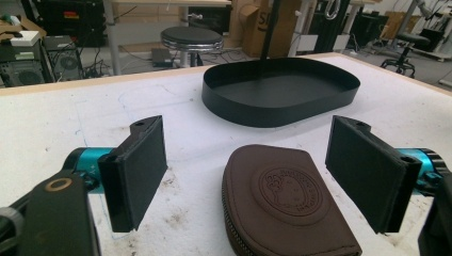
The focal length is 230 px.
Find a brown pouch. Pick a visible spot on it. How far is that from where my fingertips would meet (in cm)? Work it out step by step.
Where the fingertips would meet: pixel (245, 143), depth ~ 11.4 cm
Brown pouch: pixel (285, 220), depth ~ 15.5 cm
Ahead = object depth - fingertip depth = 15.5 - 11.4 = 4.1 cm
Right of the fingertips ~ 3.0 cm
Down from the fingertips ~ 5.5 cm
Distance = sqrt(ahead**2 + right**2 + down**2) = sqrt(4.1**2 + 3.0**2 + 5.5**2) = 7.5 cm
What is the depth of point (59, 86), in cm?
32.7
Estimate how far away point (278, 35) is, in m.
2.57
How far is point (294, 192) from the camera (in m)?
0.18
